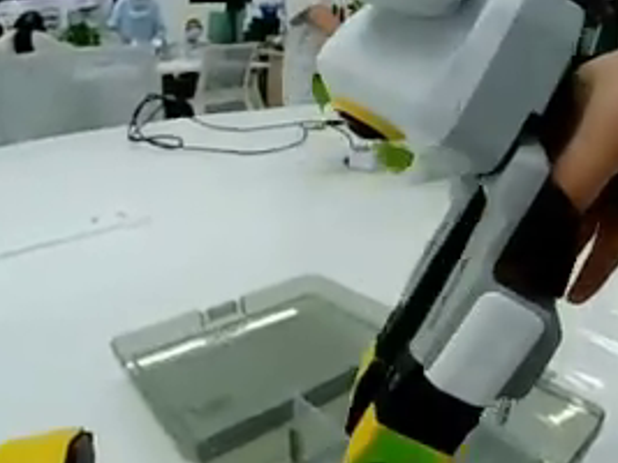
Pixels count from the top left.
Input: I want to know how far pixel x=144, y=443 is from the camera. Measure in m.
Output: Approximately 0.24 metres
Input: Distance from pixel x=142, y=373 to pixel x=197, y=72? Measure in m.
Output: Approximately 2.89 metres
Input: How much is the distance from pixel x=142, y=12 to pixel x=144, y=443? Measure in m.
Output: Approximately 3.93 metres
Input: Note to self: check how much farther pixel x=142, y=12 is from the camera than pixel x=197, y=72. Measure in m.
Output: Approximately 0.59 metres
